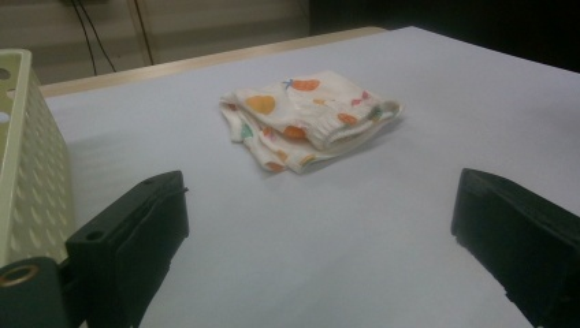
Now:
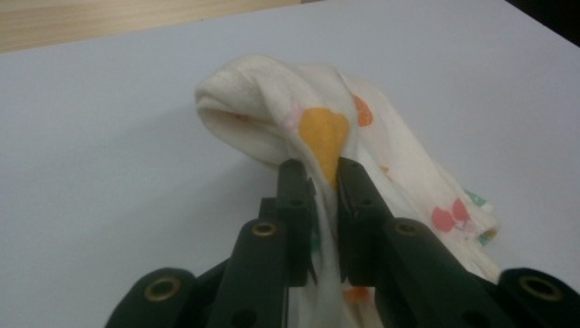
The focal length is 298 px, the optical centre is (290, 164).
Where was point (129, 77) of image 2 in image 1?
[203, 82]
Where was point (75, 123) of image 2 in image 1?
[181, 98]
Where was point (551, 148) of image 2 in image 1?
[459, 93]
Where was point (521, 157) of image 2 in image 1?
[435, 97]
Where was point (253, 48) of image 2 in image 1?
[267, 68]
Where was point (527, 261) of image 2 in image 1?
[429, 133]
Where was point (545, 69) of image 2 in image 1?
[463, 61]
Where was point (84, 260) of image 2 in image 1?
[192, 135]
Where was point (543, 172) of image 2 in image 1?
[450, 102]
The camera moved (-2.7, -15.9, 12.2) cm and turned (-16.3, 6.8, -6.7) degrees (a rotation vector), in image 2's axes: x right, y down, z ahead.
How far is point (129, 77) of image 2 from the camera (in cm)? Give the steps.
Same point in image 1: (203, 82)
Lens distortion: small
Corrected for the turn = (203, 82) rotated by (16.3, -6.8, 6.7) degrees = (165, -41)
Disparity in y = -41 - 77 = -118 px
Pixels from centre = -41 - 164 = -205 px
Depth = (focal length · move down - pixels from centre · move ahead) / disparity = (298 · (-15.9) - (-205) · 12.2) / (-118) = (-4738.2 - (-2501)) / (-118) = -2237.2 / (-118) = 19.0 cm
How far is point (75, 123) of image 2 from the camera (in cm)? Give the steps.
Same point in image 1: (181, 98)
Lens distortion: small
Corrected for the turn = (181, 98) rotated by (16.3, -6.8, 6.7) degrees = (138, -24)
Disparity in y = -24 - 123 = -147 px
Pixels from centre = -24 - 164 = -188 px
Depth = (focal length · move down - pixels from centre · move ahead) / disparity = (298 · (-15.9) - (-188) · 12.2) / (-147) = (-4738.2 - (-2293.6)) / (-147) = -2444.6 / (-147) = 16.6 cm
